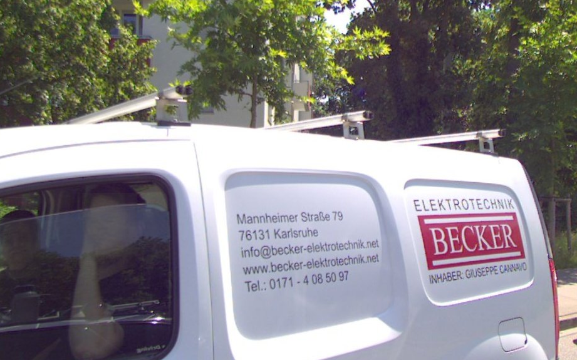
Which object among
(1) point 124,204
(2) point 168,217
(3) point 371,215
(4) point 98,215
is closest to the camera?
(4) point 98,215

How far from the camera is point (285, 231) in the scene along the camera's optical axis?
7.14ft

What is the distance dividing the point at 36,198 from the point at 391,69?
15.1 meters

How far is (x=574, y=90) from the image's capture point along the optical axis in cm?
1244

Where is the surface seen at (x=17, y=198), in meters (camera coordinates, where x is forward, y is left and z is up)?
(1.70, 0.72, -0.05)

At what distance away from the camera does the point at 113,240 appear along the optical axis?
2051mm

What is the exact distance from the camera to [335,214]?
2308mm

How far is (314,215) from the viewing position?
7.46 feet

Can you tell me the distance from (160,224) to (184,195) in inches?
5.0

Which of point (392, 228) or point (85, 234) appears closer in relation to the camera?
point (85, 234)

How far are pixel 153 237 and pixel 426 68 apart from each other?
14.6 m

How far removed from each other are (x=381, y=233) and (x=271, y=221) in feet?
1.80

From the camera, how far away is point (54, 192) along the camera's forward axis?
1.74 metres

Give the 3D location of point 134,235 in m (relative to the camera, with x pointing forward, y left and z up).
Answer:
(2.07, 0.50, -0.18)

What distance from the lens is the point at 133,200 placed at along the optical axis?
2.15 meters

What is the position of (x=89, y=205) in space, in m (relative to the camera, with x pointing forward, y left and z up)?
(1.85, 0.58, -0.07)

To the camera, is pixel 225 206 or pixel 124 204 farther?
pixel 124 204

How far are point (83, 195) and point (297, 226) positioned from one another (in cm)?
76

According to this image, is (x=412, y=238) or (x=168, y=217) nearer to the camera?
(x=168, y=217)

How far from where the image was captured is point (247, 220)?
211 centimetres

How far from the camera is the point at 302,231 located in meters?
2.22

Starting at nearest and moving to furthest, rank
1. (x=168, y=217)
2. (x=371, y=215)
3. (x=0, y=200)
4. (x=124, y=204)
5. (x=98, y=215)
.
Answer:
(x=0, y=200)
(x=98, y=215)
(x=168, y=217)
(x=124, y=204)
(x=371, y=215)

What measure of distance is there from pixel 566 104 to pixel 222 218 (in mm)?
11979
